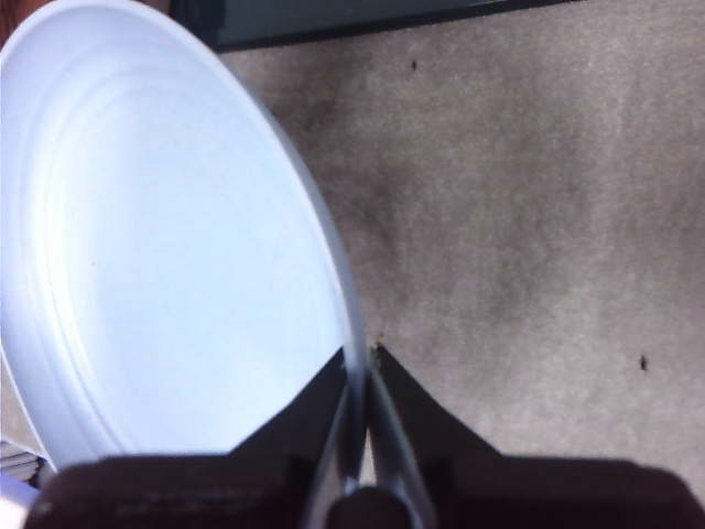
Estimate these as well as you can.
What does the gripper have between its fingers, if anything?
The rim of a white plate.

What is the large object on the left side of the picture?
It is a white plate, tilted up on its edge.

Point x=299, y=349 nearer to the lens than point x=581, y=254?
yes

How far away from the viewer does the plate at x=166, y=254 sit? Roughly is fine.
about 185 millimetres

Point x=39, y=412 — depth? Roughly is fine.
about 214 millimetres

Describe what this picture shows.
A gripper holds a tilted white plate by its rim above a grayish-brown surface with a few small dark specks, with a dark-edged object at the top.

